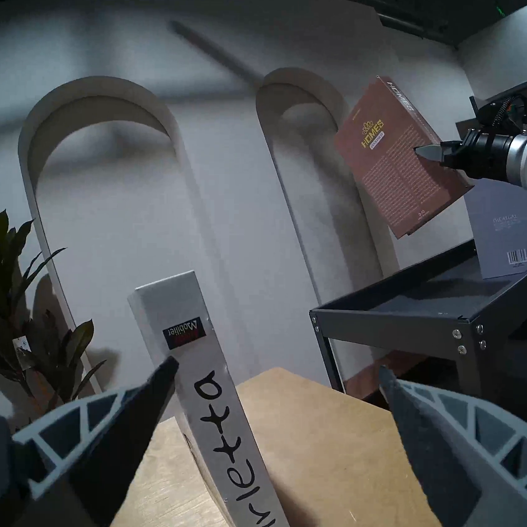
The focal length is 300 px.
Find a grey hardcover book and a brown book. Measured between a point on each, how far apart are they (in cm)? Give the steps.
Grey hardcover book: pixel (514, 227), depth ~ 58.5 cm
Brown book: pixel (409, 189), depth ~ 55.3 cm
Gap in the image plane ~ 26.1 cm
Depth gap = 58.5 - 55.3 = 3.2 cm
Straight-line distance = sqrt(gap in the image plane**2 + depth gap**2) = sqrt(26.1**2 + 3.2**2) = 26.3 cm
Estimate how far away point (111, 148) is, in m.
1.530
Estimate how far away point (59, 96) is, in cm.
130.2
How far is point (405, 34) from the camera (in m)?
2.826
